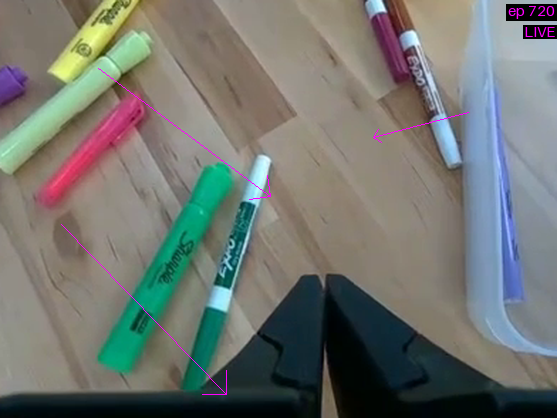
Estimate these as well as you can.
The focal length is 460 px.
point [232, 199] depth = 264 mm
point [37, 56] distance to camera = 312 mm
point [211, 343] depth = 231 mm
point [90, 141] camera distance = 276 mm
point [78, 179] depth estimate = 278 mm
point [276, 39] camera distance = 297 mm
